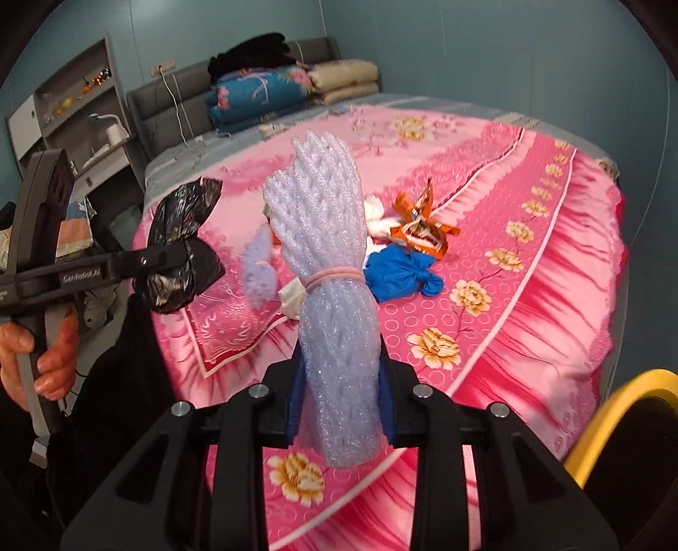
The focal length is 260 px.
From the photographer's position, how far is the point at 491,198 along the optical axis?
15.94 inches

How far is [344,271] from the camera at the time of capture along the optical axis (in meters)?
0.119

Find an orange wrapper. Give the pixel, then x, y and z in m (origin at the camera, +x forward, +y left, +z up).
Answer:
[420, 231], at (0.326, -0.103, 0.056)

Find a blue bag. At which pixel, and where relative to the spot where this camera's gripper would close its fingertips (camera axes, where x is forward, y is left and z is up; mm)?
(403,276), offset (146, -66, 35)

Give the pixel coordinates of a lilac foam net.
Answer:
(331, 263)

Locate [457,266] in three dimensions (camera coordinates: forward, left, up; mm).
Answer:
(309, -148, 10)

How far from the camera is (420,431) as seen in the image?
6.7 centimetres

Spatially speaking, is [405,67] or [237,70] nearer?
[237,70]

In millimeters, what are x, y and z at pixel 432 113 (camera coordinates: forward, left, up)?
(801, -347, 606)

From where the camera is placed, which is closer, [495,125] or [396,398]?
[396,398]

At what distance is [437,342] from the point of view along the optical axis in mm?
238

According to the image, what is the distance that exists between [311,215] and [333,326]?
2.14 inches

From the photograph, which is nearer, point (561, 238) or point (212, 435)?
point (212, 435)

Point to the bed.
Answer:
(500, 305)

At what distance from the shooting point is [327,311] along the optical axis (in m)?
0.111

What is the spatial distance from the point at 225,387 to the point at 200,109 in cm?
199.4

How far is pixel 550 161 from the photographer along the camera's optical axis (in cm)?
47.5

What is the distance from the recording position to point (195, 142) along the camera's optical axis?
53.74 inches

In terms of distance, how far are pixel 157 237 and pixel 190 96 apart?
1951 millimetres

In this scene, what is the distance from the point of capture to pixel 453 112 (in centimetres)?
102.0

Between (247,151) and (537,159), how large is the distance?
3.259ft
